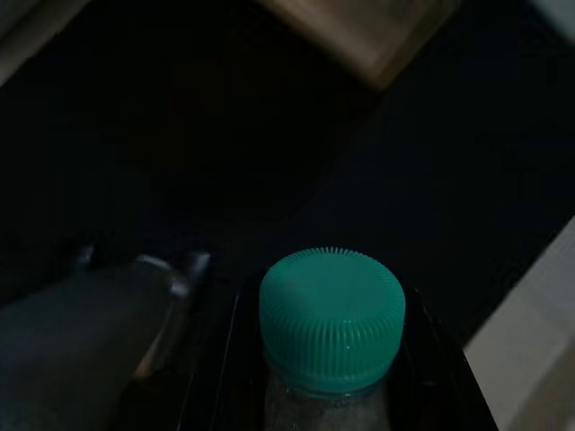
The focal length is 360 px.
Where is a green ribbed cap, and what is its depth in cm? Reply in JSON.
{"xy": [332, 304], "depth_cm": 6.6}
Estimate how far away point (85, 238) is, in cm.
58.1
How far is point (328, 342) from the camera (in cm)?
6.2
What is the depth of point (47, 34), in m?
0.62
